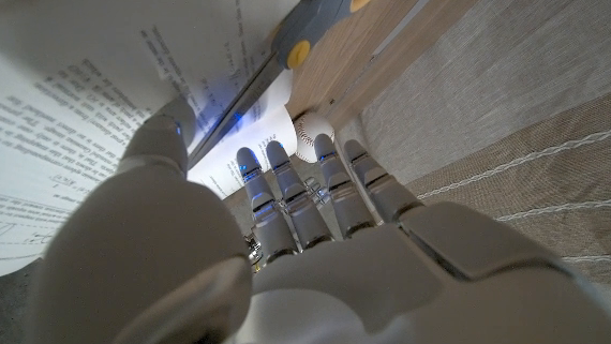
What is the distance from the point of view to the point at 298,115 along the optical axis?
0.372 m

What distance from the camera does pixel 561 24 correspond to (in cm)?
39.9

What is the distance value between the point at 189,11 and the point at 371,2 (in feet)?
0.574

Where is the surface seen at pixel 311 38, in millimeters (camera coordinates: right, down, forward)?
(3, -69, 138)

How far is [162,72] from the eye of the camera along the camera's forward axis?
0.356 feet

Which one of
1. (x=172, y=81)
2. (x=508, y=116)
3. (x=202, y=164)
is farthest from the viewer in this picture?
(x=508, y=116)

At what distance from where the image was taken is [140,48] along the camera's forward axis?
92 millimetres

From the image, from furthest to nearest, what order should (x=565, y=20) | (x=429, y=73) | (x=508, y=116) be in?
(x=429, y=73) > (x=508, y=116) > (x=565, y=20)

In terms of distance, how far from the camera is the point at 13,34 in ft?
0.207

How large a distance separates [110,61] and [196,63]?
0.038 meters

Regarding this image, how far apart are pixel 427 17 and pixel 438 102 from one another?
289mm

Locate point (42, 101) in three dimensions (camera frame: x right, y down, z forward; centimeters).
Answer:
(-9.8, -2.4, 8.3)

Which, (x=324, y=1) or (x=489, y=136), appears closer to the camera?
(x=324, y=1)

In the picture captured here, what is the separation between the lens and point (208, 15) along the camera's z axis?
9.9cm

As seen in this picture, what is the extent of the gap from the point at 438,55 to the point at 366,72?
10.18 inches

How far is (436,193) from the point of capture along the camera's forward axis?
71.9 centimetres

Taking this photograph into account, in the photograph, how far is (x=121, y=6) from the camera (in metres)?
0.075

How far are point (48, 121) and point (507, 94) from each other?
643 millimetres

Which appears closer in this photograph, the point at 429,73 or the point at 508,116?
the point at 508,116

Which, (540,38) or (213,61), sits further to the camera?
(540,38)

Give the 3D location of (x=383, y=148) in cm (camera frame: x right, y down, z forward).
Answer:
(25.0, -6.9, 80.1)

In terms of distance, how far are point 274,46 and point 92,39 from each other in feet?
0.268

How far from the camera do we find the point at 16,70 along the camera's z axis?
0.070 m
